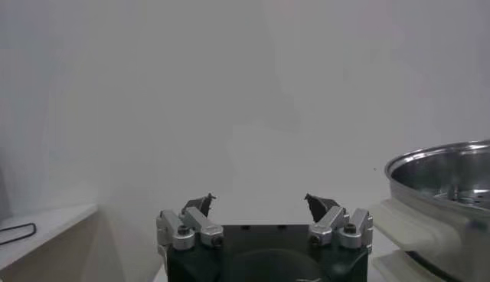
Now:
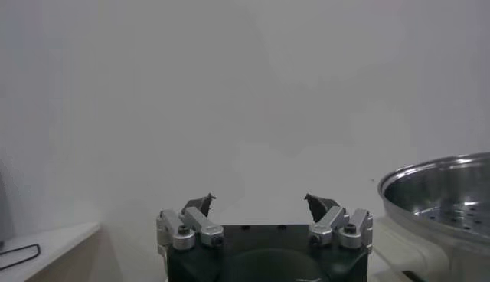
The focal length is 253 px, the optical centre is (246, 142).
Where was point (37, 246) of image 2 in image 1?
[33, 225]
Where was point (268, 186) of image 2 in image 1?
[269, 172]
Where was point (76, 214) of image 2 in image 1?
[74, 195]
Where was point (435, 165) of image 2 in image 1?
[445, 150]
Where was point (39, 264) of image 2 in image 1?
[36, 242]
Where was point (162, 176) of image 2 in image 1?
[161, 159]
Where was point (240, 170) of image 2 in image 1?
[240, 155]
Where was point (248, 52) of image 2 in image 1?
[252, 33]
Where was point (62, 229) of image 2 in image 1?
[59, 209]
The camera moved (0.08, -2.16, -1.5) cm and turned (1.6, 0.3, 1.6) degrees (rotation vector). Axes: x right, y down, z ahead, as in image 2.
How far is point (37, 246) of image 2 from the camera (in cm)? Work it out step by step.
Same point in image 1: (33, 225)
Lens distortion: small
Without the rotation = (33, 225) rotated by (-1.6, -0.3, -1.6) degrees = (31, 239)
Shift in y = 239 - 246 = -7 px, too small to triangulate
Depth: about 53.6 cm
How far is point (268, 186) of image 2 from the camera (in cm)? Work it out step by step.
Same point in image 1: (269, 172)
Lens distortion: small
Without the rotation = (269, 172) rotated by (-1.6, -0.3, -1.6) degrees = (269, 179)
Shift in y = 179 - 186 = -7 px, too small to triangulate
Depth: about 64.4 cm
